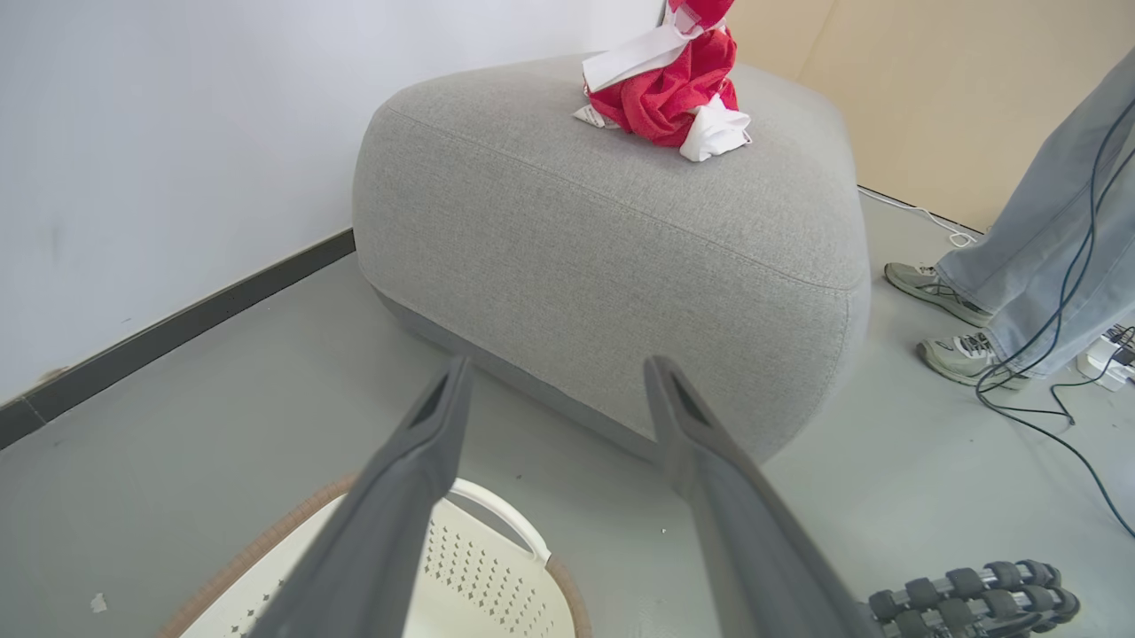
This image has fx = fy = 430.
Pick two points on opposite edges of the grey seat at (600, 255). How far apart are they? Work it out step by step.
Actual span ≈ 51.9 cm
Endpoints: (353, 237), (870, 275)
Span in pixels = √((870 - 353)² + (275 - 237)²) = 518 px
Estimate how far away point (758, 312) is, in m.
0.340
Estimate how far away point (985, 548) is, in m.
0.548
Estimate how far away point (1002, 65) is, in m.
1.301
